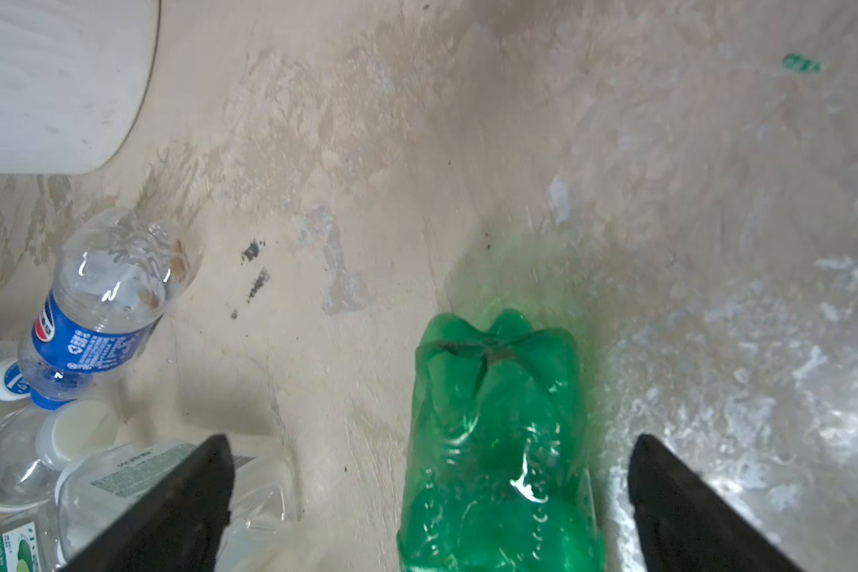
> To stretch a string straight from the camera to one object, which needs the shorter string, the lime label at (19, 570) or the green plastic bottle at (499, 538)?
the green plastic bottle
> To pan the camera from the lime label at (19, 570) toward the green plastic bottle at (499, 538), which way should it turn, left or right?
right
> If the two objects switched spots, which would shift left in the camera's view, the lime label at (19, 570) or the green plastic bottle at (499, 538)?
the green plastic bottle
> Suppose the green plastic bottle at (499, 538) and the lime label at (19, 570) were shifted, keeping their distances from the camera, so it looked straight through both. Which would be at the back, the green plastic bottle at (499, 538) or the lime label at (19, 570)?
the lime label
